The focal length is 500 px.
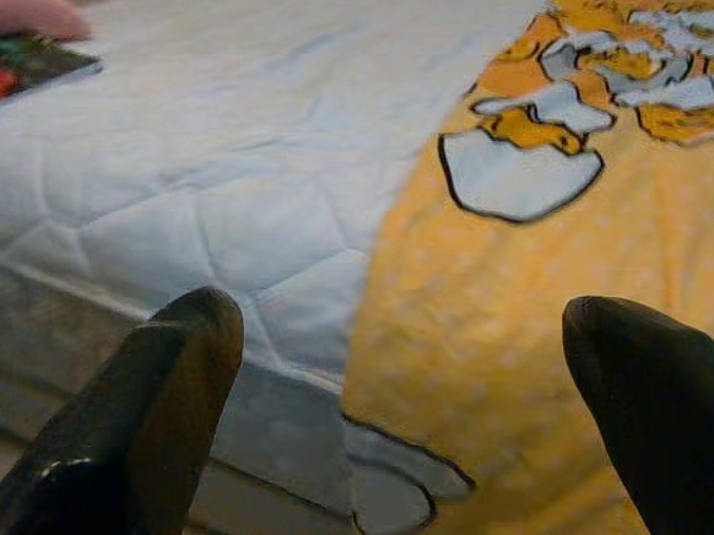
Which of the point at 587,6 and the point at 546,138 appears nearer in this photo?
the point at 546,138

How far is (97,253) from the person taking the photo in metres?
0.408

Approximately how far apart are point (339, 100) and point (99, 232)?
0.276m

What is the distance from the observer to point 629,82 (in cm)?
52.7

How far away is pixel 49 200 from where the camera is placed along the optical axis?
44.4cm

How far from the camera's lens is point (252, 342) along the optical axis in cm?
35.7

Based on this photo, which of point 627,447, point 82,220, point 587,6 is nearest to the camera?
point 627,447

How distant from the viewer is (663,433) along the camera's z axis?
0.071 metres

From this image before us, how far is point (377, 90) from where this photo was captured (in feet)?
1.836

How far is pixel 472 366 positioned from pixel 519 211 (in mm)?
127

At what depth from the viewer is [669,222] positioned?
1.042 feet

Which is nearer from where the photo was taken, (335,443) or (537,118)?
(335,443)

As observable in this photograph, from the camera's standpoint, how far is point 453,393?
0.977ft

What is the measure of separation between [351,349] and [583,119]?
305 millimetres

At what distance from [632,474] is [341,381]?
0.863 ft

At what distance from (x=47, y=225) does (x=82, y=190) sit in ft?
0.136

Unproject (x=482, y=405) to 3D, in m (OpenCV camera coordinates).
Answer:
(0.074, 0.081, 0.290)

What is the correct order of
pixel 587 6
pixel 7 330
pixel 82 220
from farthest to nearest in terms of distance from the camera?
pixel 587 6, pixel 7 330, pixel 82 220

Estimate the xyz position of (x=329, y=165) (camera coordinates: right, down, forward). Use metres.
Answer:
(-0.024, -0.088, 0.430)

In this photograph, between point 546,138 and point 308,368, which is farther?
point 546,138

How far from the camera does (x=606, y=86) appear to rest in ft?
1.685

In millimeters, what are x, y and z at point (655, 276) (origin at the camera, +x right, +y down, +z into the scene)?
(179, 6, 293)

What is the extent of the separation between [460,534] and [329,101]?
42.4 centimetres
